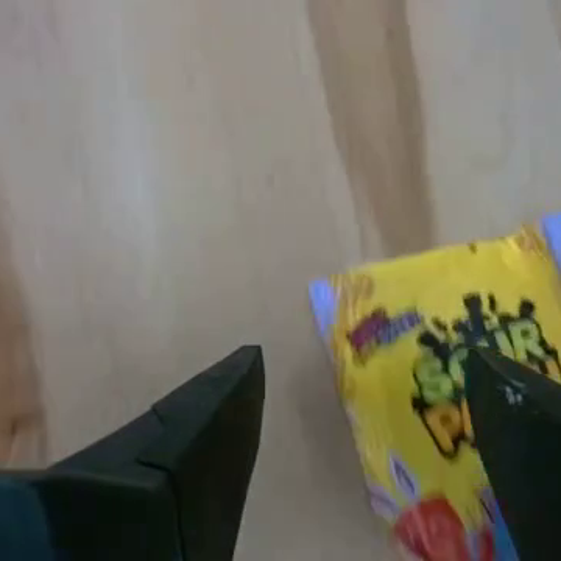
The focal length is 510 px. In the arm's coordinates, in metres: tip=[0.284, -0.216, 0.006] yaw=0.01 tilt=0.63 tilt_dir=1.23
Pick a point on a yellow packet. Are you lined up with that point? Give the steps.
Yellow packet: at (433, 331)
Going straight down, the gripper lands at: (354, 376)
Error right in the image ~ 0.020 m
Error up in the image ~ 0.011 m
Image right, in the arm's axes = (cos(yaw), sin(yaw)) = (cos(0.01), sin(0.01)) = (1.000, 0.010)
Image up, in the arm's axes = (-sin(yaw), cos(yaw)) = (-0.010, 1.000)
Move = error right * image right + error up * image up = 0.020 * (1.000, 0.010) + 0.011 * (-0.010, 1.000) = (0.020, 0.011) m
Target = tip + move = (0.284, -0.216) + (0.020, 0.011) = (0.304, -0.205) m
Distance to move = sqrt(0.020**2 + 0.011**2) = 0.023 m
Lined up (within 0.02 m)? 0.023 >= 0.02, so no
